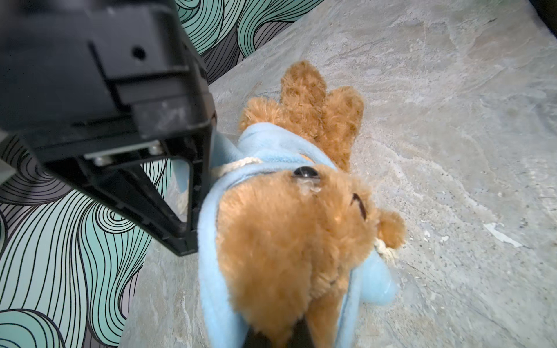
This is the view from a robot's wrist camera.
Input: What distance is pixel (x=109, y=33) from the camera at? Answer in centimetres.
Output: 5
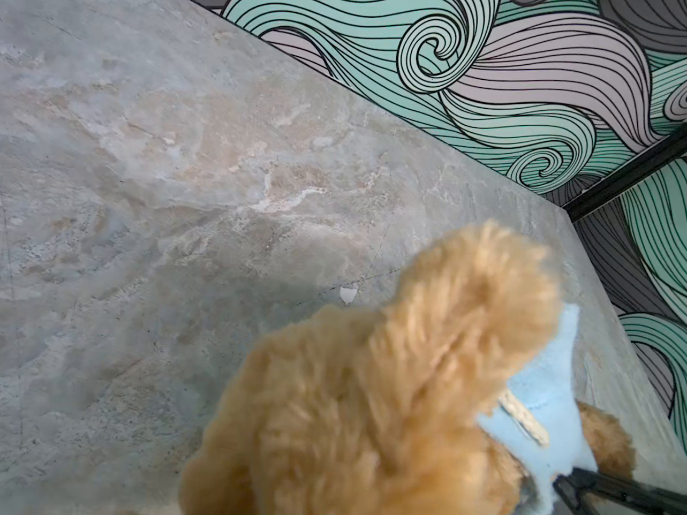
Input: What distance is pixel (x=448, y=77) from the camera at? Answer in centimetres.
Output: 57
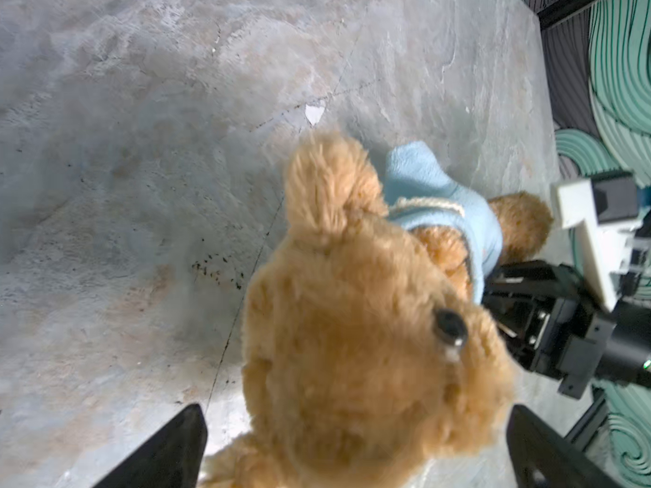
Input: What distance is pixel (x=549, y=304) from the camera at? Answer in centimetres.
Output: 22
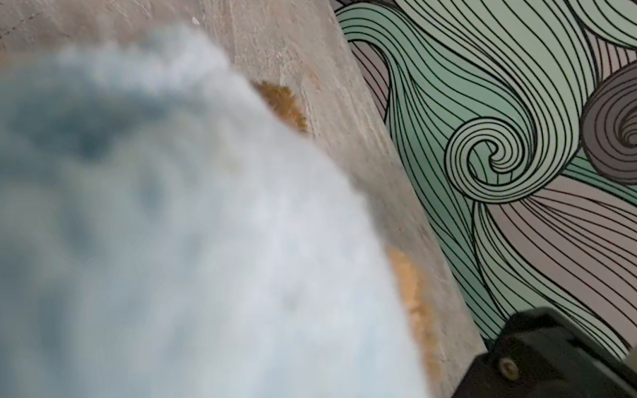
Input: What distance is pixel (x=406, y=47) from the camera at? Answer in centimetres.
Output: 74
